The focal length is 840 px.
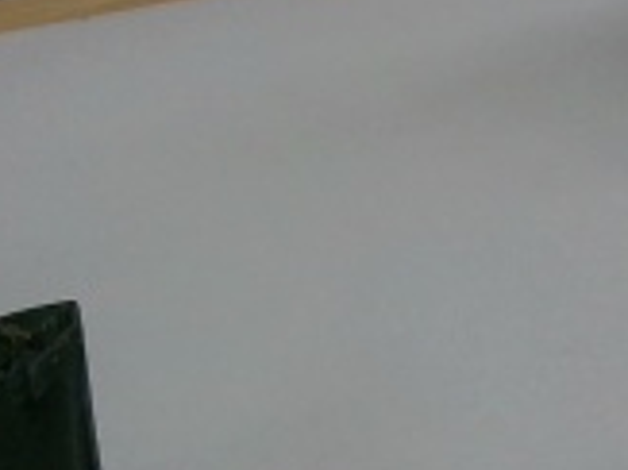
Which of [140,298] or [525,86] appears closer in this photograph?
[140,298]

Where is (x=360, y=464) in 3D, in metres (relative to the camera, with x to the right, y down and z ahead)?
(0.012, 0.056, 0.202)

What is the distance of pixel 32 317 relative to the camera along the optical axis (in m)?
0.087

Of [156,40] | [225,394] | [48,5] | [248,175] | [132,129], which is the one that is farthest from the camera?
[48,5]

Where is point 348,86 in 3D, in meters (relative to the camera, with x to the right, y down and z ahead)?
(0.016, -0.060, 0.353)

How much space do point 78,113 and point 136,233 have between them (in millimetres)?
87

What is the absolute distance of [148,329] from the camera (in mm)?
246

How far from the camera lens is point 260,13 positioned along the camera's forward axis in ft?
1.361

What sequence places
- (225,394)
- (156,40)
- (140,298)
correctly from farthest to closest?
1. (156,40)
2. (140,298)
3. (225,394)

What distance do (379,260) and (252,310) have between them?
4.3 cm

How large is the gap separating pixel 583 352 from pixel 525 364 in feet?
0.057

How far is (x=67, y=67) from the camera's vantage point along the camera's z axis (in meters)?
0.378

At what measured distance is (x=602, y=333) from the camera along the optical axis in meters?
0.229

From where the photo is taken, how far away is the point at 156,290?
0.849 feet

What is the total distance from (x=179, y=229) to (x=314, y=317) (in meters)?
0.063

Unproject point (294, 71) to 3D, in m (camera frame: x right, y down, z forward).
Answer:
(-0.006, -0.068, 0.366)

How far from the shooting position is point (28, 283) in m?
0.266

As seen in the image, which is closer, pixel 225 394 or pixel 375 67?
pixel 225 394

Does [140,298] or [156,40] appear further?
[156,40]

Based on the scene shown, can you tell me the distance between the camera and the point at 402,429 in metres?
0.209

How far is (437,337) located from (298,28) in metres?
0.209

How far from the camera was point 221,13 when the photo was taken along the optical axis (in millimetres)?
417

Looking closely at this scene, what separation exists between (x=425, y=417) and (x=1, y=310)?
129mm
